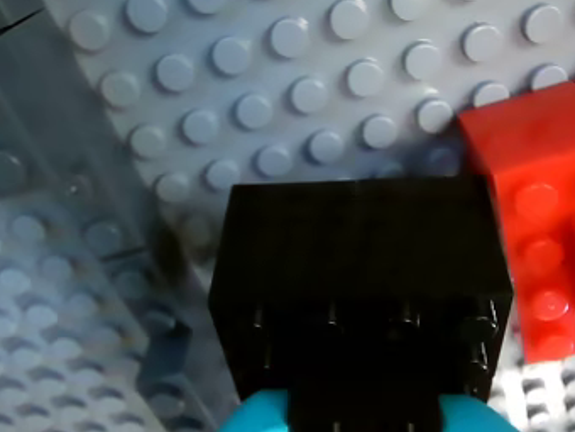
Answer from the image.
What's the distance from my viewpoint to the large grey studded plastic baseplate located at (296,2), in inches? Tell me briefly. Around 2.7 inches.
So how far away from us is the spot at (379,65) in this picture, in inches? Answer in a sentence. It's 2.9 inches away.
Distance of the large grey studded plastic baseplate located at (296,2) relative to the spot at (379,65), in inches? Tell me briefly. Roughly 0.5 inches in a straight line.
